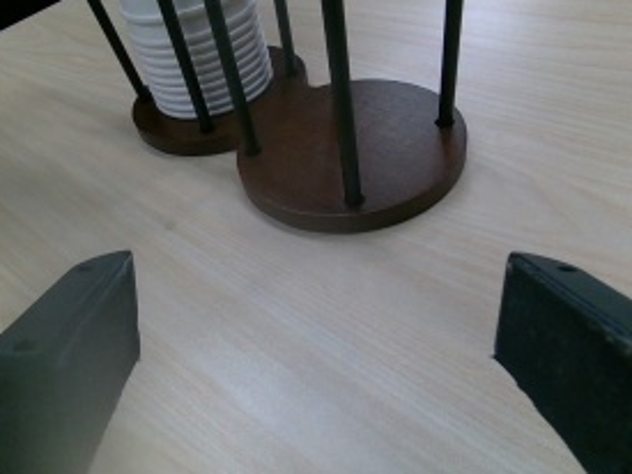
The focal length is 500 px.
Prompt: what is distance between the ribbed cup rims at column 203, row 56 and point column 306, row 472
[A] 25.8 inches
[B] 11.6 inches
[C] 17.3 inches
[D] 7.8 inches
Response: D

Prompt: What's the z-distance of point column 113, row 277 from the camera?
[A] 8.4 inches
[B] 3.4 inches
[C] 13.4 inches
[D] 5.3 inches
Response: B

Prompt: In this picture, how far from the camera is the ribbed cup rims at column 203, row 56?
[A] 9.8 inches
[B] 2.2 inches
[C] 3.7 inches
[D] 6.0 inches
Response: A

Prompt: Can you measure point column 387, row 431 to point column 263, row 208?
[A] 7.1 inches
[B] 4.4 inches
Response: B

